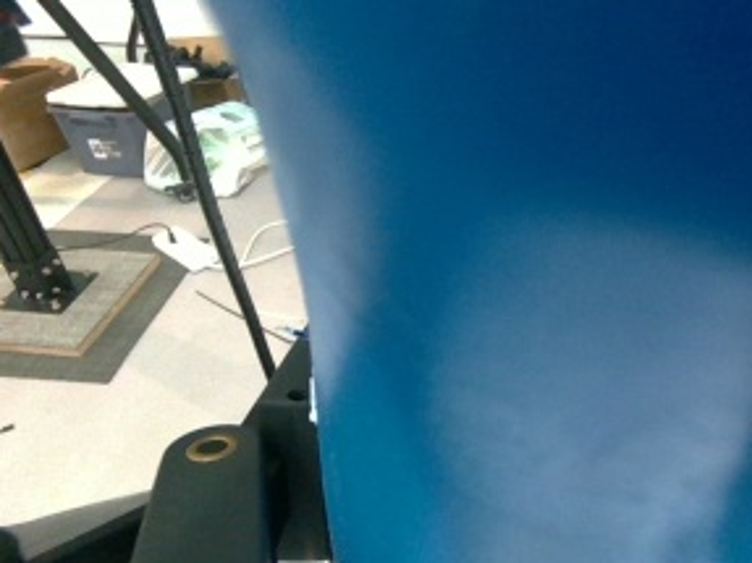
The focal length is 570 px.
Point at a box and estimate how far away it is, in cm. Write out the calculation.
Location: (30, 77)
Edge pixels: (32, 58), (32, 166)
Apparent size = 166 - 58 = 108 px
Physical size: about 42.5 cm
Depth = focal length * physical size / apparent size = 570 * 42.5 / 108 = 224.3 cm
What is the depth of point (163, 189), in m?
2.003
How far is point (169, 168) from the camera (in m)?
2.019
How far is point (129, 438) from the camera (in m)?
1.177
